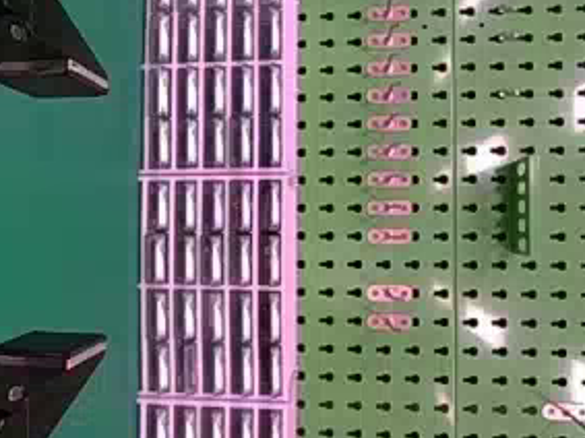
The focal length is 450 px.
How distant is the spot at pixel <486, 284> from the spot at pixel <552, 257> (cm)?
About 12.1 cm.

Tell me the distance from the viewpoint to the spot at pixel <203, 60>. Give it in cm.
67.1 cm.

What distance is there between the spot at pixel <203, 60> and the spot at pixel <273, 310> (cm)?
Approximately 38.6 cm.

